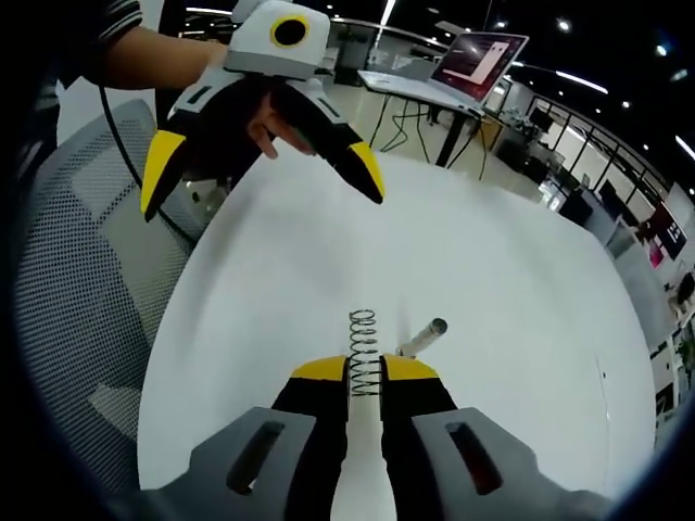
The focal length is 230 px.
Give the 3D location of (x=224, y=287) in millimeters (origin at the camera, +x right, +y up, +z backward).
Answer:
(-118, -26, -180)

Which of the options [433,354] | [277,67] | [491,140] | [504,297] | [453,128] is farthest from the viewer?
[491,140]

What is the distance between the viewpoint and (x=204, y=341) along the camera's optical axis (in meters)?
0.144

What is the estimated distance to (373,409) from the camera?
140 millimetres

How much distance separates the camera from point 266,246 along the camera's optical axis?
22.0 cm

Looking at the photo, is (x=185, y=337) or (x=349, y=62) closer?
(x=185, y=337)

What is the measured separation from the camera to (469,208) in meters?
0.366

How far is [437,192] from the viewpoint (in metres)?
0.375

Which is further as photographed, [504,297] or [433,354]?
[504,297]

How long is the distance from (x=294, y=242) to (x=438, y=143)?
3331 millimetres

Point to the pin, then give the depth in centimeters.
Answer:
[420, 338], 14.5 centimeters

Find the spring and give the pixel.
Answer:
[365,352]

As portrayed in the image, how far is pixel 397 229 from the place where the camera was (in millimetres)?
280

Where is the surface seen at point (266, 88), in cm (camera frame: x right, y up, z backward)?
(-7.8, 14.5, -14.6)

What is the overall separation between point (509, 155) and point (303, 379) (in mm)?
5273

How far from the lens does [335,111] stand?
159 millimetres

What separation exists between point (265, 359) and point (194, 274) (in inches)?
4.33

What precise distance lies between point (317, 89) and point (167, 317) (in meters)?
0.237

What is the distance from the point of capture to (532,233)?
0.378m
